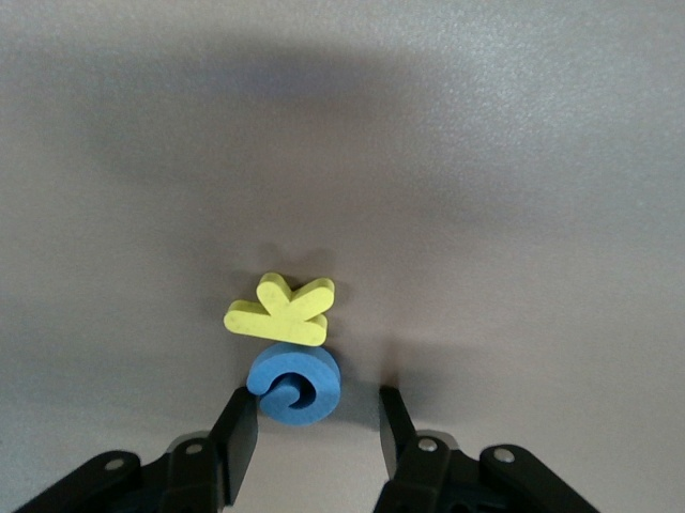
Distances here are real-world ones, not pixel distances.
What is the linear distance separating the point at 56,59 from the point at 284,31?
64mm

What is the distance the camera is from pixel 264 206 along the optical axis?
0.418 feet

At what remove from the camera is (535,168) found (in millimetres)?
121

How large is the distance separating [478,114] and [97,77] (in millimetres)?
107

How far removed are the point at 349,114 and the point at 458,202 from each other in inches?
1.63

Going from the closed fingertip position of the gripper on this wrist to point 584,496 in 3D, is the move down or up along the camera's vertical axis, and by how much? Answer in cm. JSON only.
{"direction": "down", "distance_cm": 3.7}

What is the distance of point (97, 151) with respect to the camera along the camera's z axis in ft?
0.402

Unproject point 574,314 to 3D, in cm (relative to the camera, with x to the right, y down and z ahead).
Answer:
(7.7, 1.9, 13.7)

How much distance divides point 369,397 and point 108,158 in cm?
11.8

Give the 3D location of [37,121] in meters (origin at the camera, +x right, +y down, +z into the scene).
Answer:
(-0.090, -0.040, 0.120)

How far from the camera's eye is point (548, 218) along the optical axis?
0.126 metres

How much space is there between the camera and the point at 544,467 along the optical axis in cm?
10.2

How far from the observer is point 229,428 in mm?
128

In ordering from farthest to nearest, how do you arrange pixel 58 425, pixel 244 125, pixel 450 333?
pixel 58 425
pixel 450 333
pixel 244 125

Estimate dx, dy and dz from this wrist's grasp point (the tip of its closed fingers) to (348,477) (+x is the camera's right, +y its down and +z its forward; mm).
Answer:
(12, 29, 4)

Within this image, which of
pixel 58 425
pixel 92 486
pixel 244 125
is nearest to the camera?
pixel 92 486

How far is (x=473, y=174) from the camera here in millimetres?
122

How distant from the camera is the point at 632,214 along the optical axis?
0.409ft

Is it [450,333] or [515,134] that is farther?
[450,333]

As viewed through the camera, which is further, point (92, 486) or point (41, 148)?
point (41, 148)

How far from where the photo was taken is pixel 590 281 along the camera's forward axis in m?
0.133

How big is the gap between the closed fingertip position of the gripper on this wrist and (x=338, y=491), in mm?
38

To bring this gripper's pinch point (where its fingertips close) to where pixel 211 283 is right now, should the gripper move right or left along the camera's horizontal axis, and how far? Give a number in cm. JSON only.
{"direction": "left", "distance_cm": 3.3}

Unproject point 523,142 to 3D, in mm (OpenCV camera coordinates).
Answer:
(51, -33, 118)

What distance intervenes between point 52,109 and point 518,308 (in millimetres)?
155

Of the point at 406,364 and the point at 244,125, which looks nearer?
the point at 244,125

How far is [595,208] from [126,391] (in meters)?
0.174
